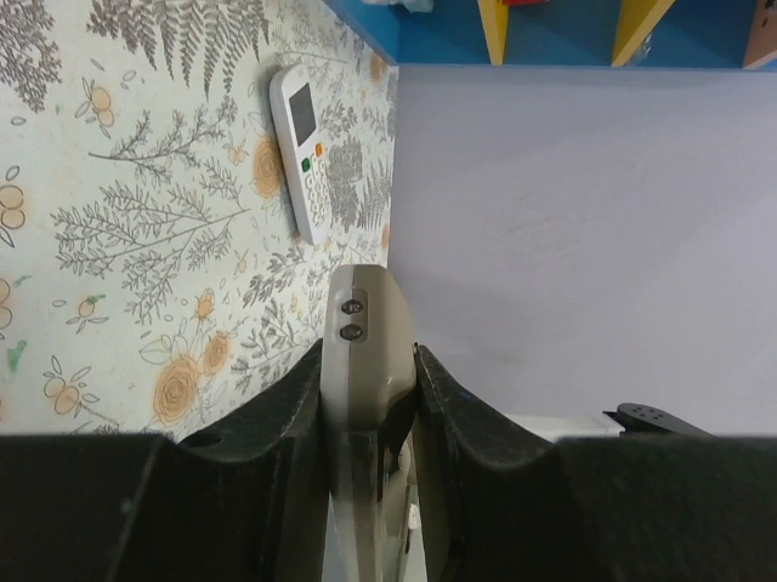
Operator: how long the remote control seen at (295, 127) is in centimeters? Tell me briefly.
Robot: Roughly 14.1 centimetres.
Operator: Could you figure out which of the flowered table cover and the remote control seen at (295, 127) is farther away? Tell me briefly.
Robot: The remote control is the more distant one.
